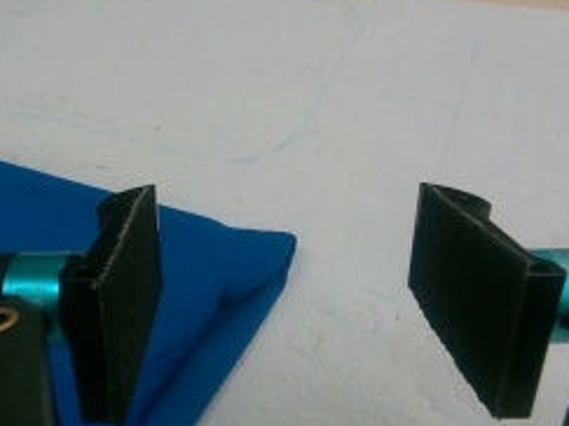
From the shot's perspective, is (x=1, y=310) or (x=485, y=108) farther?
(x=485, y=108)

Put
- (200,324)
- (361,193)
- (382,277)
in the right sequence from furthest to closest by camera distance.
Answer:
(361,193) > (382,277) > (200,324)

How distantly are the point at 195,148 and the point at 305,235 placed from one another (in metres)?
0.083

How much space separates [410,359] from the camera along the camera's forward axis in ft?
0.581

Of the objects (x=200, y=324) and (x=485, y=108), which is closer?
(x=200, y=324)

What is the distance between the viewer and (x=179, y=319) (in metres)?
0.178

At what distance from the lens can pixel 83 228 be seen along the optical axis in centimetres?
22.0

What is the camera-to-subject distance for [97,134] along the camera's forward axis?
27.6 centimetres

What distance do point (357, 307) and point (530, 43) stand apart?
219mm

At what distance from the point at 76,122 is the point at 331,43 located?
0.166m

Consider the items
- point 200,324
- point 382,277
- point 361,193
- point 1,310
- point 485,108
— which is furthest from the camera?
point 485,108

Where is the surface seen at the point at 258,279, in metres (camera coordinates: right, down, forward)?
(-0.010, 0.026, 0.194)

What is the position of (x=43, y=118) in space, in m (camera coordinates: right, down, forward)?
(-0.143, -0.057, 0.290)

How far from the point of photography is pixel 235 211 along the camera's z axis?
0.230m

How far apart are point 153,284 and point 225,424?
7.7cm

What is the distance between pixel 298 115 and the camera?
0.911ft

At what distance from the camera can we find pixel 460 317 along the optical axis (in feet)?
0.315

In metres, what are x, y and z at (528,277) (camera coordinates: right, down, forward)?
(0.036, 0.010, 0.078)

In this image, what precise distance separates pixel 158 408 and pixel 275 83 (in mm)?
203

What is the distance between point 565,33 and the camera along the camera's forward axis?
32.2 cm

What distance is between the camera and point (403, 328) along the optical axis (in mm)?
186

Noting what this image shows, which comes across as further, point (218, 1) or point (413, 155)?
point (218, 1)

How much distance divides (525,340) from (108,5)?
405mm
